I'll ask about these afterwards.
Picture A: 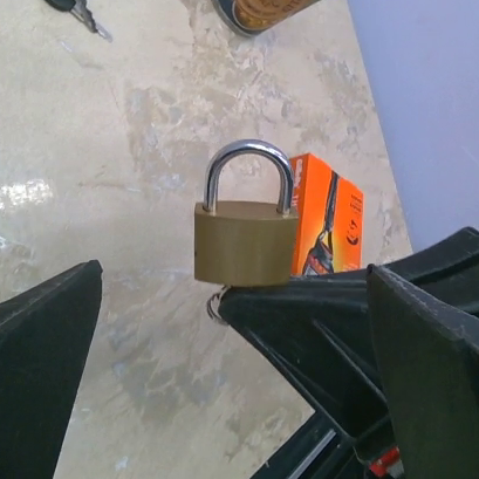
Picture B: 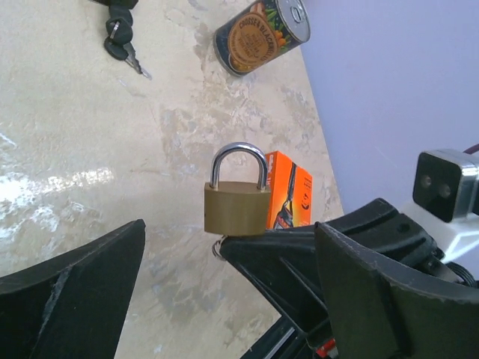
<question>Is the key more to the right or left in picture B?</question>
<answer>Left.</answer>
